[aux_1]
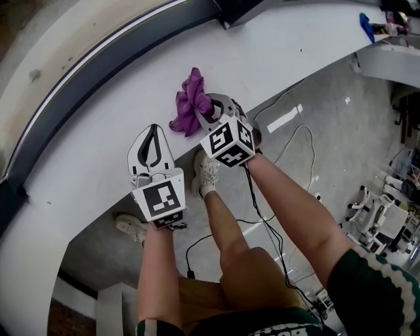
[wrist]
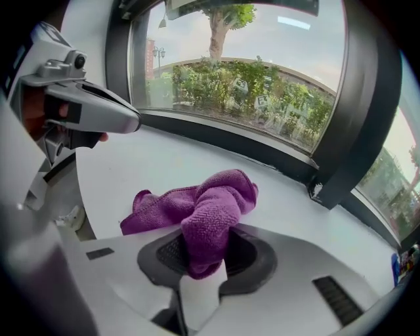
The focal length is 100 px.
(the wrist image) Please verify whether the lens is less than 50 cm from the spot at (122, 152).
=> Yes
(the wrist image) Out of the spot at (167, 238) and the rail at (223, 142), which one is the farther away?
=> The rail at (223, 142)
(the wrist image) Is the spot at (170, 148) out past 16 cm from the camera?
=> Yes
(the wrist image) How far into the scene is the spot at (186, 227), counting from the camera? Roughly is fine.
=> 7 cm
